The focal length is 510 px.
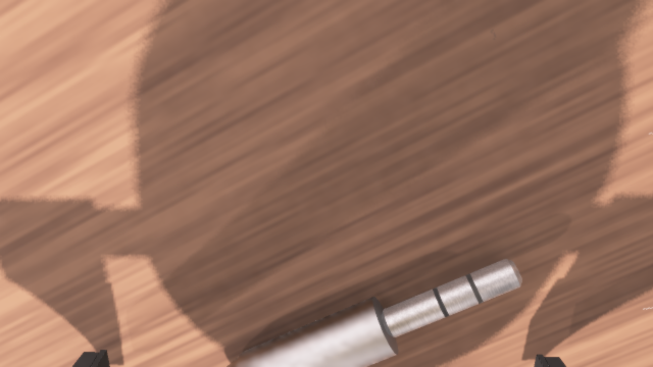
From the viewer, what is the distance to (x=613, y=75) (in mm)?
96

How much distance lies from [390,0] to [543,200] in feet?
0.17

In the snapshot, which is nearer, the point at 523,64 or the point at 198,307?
the point at 523,64

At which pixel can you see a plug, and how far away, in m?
(377,328), 0.105 m

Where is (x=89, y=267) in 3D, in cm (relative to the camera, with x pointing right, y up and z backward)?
(-5.1, -1.8, -11.1)

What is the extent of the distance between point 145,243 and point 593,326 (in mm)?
104

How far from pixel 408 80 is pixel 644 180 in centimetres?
5.4

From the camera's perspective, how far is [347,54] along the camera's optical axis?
93mm

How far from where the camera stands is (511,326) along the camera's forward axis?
0.12 meters

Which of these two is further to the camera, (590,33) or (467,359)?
(467,359)

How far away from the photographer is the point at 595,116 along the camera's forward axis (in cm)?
9.9

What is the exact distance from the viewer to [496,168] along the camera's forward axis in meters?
0.10

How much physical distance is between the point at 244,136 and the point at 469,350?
7.4 centimetres

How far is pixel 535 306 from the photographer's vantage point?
0.12 m

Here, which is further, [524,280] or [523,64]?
[524,280]

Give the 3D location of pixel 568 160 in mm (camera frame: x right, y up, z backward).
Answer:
(49, 5, -103)

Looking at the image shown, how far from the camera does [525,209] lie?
0.353ft

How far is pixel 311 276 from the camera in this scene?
0.372ft
